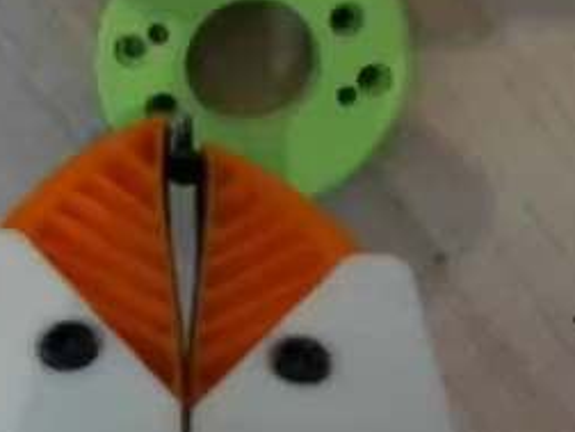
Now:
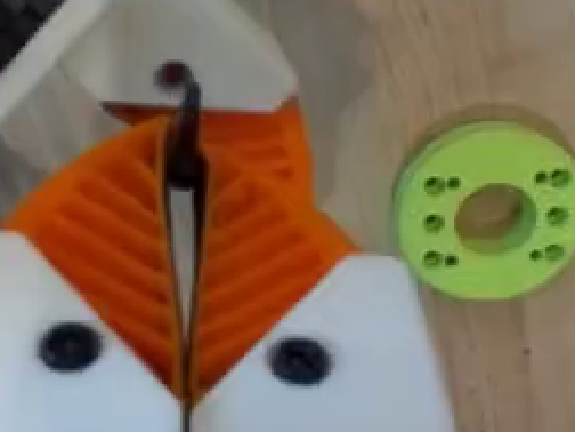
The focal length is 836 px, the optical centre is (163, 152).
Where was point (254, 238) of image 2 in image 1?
on the gripper
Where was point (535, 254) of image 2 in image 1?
[345, 95]
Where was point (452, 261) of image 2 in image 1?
hidden
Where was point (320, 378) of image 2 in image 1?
on the gripper
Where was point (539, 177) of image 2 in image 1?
out of view
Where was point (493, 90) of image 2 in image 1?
out of view
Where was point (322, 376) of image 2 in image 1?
on the gripper
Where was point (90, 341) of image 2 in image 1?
on the gripper
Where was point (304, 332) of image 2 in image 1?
on the gripper
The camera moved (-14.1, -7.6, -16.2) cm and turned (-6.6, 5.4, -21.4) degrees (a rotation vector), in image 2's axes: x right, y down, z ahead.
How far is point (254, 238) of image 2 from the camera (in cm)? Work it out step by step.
Match in image 1: it moves with the camera, so can't triangulate
Depth by eye ≈ 15.4 cm
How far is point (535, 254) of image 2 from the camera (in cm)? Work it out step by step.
Match in image 1: (345, 95)
Lens distortion: small
With the camera's turn undone = (345, 95) rotated by (6.6, -5.4, 21.4) degrees = (293, 57)
Disparity in x = 293 − 535 = -242 px
Pixels from centre = 293 − 163 = 130 px
Depth = (focal length × move right − pixels from centre × move ahead) / disparity = (836 × (-14.1) − 130 × (-16.2)) / (-242) = (-11787.6 − (-2106)) / (-242) = -9681.6 / (-242) = 40.0 cm
